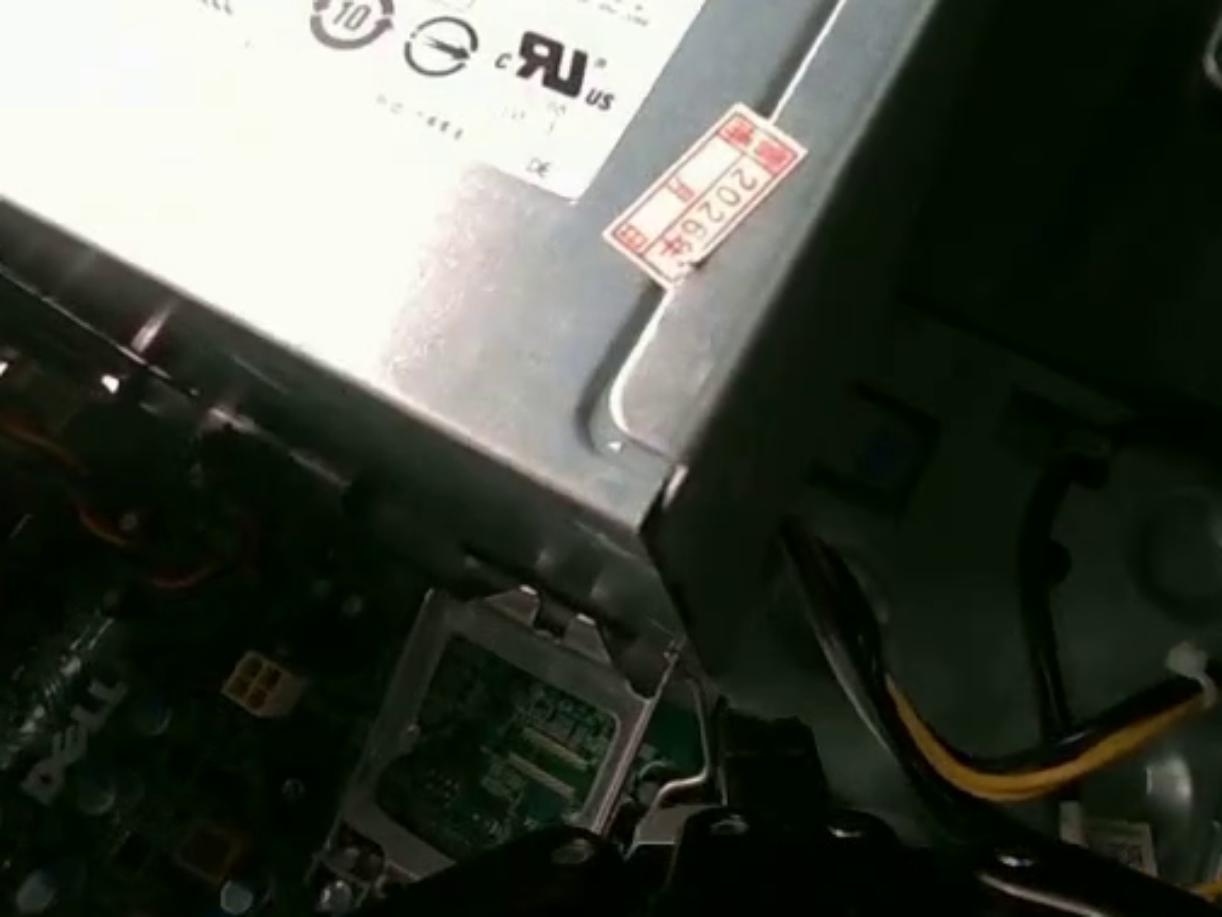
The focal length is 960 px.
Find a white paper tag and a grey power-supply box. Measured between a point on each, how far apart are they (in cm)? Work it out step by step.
White paper tag: pixel (735, 166), depth ~ 7.0 cm
Grey power-supply box: pixel (316, 86), depth ~ 7.4 cm
Gap across the image ~ 3.3 cm
Depth gap = 7.4 - 7.0 = 0.4 cm
Straight-line distance = sqrt(gap across the image**2 + depth gap**2) = sqrt(3.3**2 + 0.4**2) = 3.3 cm
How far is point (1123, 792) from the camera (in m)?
0.193
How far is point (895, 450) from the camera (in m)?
0.217
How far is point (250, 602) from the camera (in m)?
0.203
